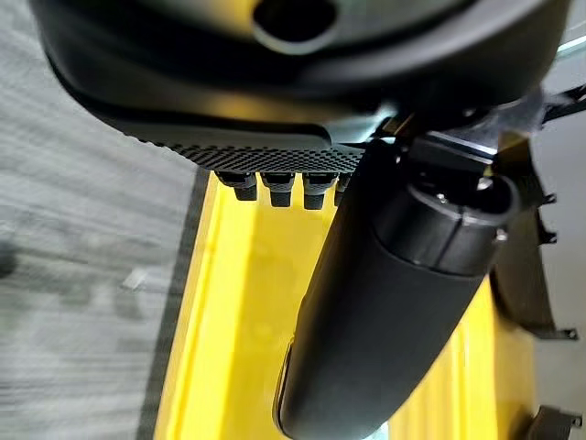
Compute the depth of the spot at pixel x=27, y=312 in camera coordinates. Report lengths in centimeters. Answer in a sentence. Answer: The estimated depth of the spot at pixel x=27, y=312 from the camera is 45.8 centimeters.
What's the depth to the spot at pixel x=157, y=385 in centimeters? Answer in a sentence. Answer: The spot at pixel x=157, y=385 has a depth from the camera of 57.8 centimeters.
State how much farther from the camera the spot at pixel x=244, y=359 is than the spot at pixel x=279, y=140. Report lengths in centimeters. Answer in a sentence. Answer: The range offset of the spot at pixel x=244, y=359 beyond the spot at pixel x=279, y=140 is 43.0 centimeters.
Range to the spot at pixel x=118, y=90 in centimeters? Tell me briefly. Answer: The spot at pixel x=118, y=90 sits 4.8 centimeters from the camera.
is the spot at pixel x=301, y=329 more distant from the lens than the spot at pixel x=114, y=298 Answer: No
